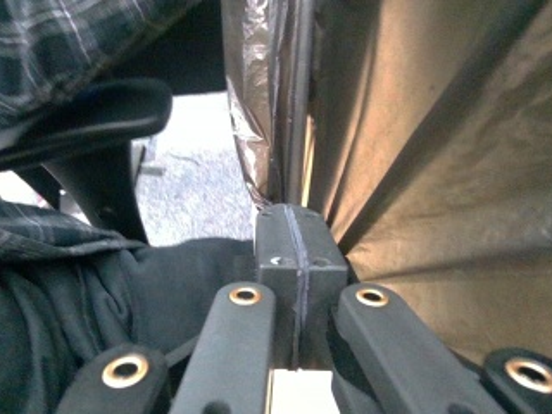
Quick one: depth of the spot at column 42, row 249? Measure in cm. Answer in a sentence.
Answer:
The distance from the camera to the spot at column 42, row 249 is 29.1 centimetres.
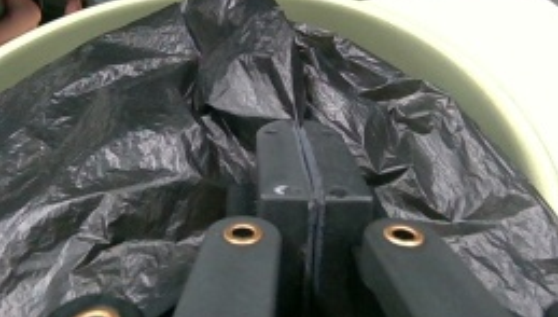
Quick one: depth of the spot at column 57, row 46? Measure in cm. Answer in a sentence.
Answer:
The distance from the camera to the spot at column 57, row 46 is 20.3 centimetres.
